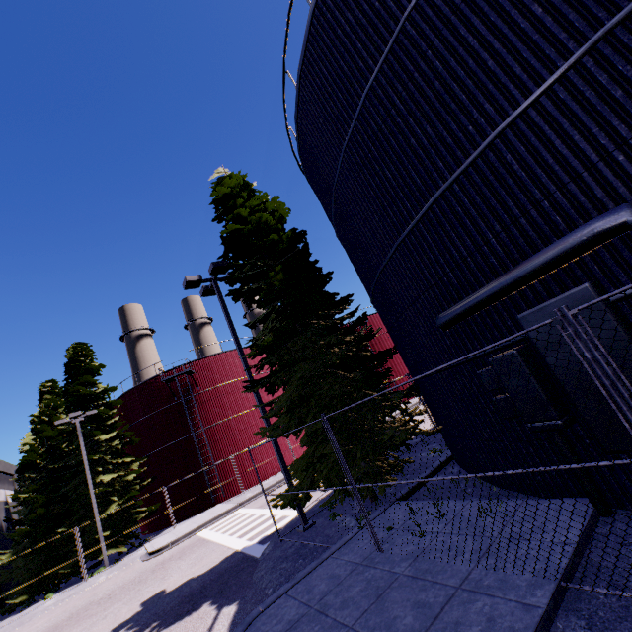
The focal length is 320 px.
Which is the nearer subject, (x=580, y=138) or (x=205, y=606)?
(x=580, y=138)

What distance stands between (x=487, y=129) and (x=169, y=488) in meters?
31.5

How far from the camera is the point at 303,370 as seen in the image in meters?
9.92

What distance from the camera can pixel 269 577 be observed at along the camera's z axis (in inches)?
329

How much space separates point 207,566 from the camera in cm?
1184

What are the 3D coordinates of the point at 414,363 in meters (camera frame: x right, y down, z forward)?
(2.94, 1.43, 9.45)

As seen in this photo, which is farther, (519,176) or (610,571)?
(519,176)

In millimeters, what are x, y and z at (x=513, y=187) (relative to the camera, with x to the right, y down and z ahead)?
(3215, -2103, 5156)

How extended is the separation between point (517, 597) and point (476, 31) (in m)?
8.34

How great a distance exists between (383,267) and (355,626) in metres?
7.33

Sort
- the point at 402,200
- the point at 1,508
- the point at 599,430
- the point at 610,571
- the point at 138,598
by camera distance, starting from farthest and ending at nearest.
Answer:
the point at 1,508 → the point at 138,598 → the point at 402,200 → the point at 599,430 → the point at 610,571

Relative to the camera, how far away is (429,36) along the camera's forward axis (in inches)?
226

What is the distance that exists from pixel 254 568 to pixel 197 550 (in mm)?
7106

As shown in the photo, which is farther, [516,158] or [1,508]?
[1,508]

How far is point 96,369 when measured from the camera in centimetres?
2758

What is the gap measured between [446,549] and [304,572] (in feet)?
11.3

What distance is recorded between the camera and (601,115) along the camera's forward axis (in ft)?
13.9

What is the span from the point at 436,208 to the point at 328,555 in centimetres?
823

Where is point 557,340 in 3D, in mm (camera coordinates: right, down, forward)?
(3716, 372, 4863)

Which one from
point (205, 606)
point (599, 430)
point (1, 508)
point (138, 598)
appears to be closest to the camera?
point (599, 430)

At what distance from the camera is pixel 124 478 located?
24016 millimetres

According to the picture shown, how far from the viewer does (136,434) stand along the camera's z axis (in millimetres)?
28531

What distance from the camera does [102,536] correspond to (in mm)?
20500
